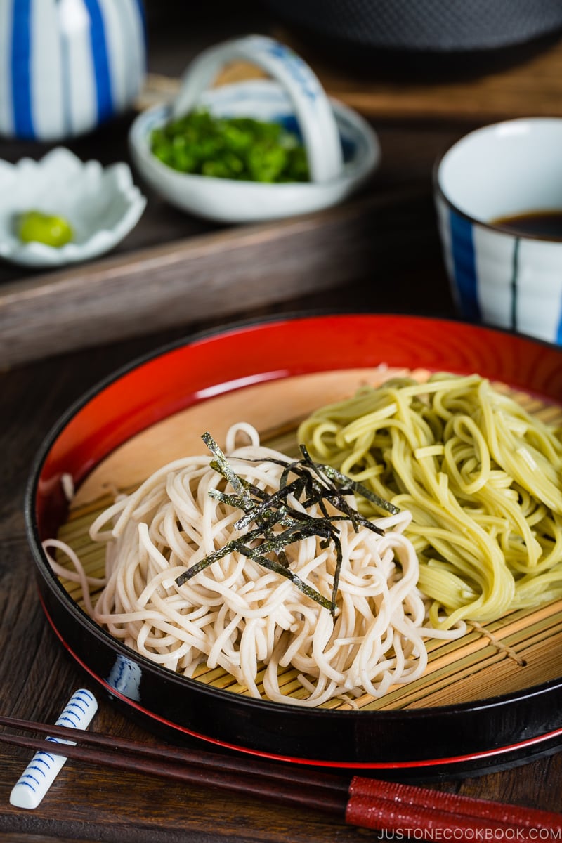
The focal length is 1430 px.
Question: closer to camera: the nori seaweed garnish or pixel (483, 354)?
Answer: nori seaweed garnish

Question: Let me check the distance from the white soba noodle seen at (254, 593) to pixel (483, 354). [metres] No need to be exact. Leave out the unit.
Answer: 0.18

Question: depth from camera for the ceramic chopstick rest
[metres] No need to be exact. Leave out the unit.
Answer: 0.45

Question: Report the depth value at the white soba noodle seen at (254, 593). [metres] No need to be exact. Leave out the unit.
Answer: 0.46

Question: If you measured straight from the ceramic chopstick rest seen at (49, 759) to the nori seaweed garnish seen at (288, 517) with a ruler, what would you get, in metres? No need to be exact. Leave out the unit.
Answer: 0.11

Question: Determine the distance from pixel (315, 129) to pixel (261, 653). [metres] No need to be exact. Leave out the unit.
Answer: 0.30

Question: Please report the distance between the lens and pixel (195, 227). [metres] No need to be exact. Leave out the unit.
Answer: 0.69

